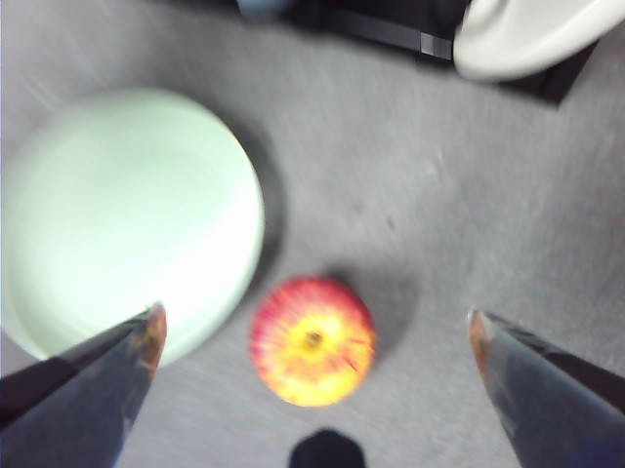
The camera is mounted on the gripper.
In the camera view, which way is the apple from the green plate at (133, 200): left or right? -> right
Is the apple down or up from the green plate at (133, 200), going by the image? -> down
